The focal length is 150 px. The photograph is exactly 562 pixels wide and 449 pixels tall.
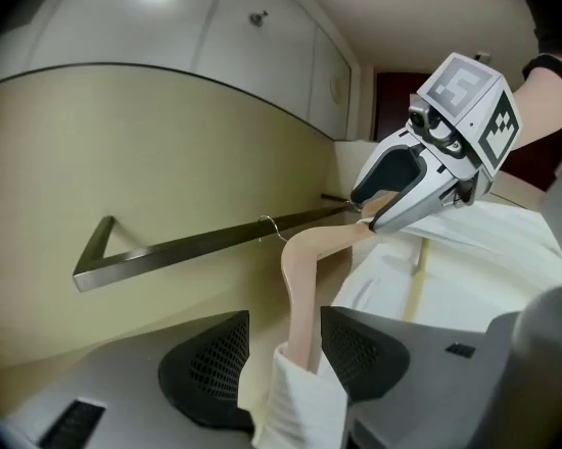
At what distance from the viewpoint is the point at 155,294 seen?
0.283 meters

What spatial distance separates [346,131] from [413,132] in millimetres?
1290

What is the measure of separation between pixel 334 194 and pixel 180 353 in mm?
795

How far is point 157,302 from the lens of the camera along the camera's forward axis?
11.33 inches

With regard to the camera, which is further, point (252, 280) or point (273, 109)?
point (252, 280)

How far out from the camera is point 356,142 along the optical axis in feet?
2.059

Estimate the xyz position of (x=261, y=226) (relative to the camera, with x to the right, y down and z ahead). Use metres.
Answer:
(-0.029, 0.002, 0.220)

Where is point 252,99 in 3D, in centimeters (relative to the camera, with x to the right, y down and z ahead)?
(-7.4, -32.9, 34.3)

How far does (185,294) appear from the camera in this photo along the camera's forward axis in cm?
34.3

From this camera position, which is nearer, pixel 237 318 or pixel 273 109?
pixel 237 318

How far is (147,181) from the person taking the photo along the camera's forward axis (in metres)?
0.236

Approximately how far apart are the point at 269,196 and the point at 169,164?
0.292 metres

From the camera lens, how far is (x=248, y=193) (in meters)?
0.424

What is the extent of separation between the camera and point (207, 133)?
0.970 feet

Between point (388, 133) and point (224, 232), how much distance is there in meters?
1.539

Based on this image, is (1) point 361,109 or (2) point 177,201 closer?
(2) point 177,201

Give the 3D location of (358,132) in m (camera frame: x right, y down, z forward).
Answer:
(0.653, -0.802, 1.144)

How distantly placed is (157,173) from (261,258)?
397mm

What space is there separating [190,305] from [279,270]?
0.334 m

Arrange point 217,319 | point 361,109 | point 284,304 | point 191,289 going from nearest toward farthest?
point 217,319 → point 191,289 → point 284,304 → point 361,109

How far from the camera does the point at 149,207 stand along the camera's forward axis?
25.0 centimetres

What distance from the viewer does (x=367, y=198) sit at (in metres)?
0.192

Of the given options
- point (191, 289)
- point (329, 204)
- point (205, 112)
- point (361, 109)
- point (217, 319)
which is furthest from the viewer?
point (361, 109)
